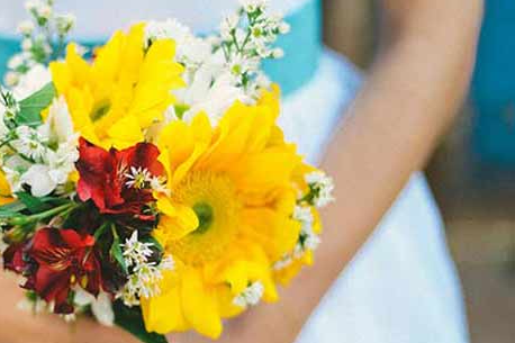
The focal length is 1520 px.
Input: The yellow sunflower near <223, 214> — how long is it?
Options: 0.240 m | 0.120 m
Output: 0.120 m
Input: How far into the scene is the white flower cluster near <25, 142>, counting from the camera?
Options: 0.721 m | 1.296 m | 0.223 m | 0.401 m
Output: 0.721 m
